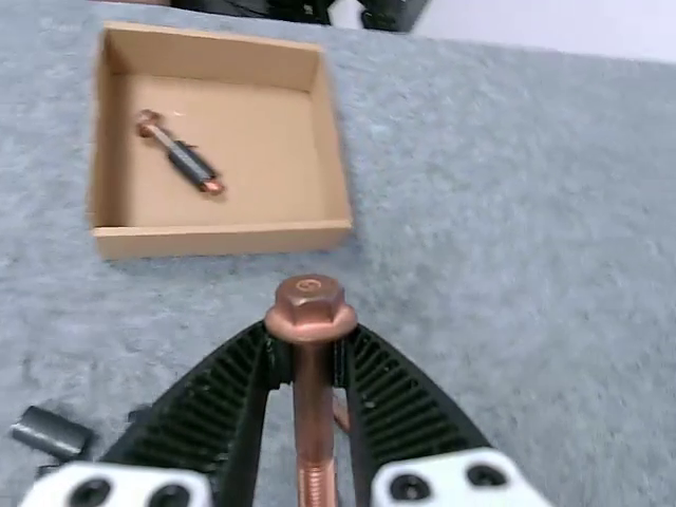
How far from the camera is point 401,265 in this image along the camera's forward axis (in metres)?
0.361

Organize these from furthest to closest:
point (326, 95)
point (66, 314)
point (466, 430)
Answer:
point (326, 95), point (66, 314), point (466, 430)

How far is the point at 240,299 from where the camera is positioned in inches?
12.68

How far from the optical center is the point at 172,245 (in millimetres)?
302

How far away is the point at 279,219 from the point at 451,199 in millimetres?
148

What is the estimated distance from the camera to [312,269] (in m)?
0.341

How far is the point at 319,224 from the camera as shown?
0.303 meters

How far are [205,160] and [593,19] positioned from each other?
0.598m

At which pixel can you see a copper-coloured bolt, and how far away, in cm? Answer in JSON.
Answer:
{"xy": [306, 314], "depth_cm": 11.6}

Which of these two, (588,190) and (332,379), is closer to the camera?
(332,379)

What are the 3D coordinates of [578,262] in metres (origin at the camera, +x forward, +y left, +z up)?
(0.398, -0.210, -0.011)

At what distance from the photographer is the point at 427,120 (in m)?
0.433

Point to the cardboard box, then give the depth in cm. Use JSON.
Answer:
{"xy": [222, 239], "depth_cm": 30.1}

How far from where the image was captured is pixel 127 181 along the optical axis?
1.113ft

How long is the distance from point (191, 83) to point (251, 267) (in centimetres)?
16.0

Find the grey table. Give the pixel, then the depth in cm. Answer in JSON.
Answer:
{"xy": [528, 212], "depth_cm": 41.1}

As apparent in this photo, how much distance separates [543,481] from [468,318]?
11.3 cm

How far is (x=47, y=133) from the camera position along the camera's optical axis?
345 mm

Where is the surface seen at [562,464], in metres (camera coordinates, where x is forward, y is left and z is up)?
(0.320, -0.158, -0.143)

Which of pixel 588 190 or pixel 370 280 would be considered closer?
pixel 370 280
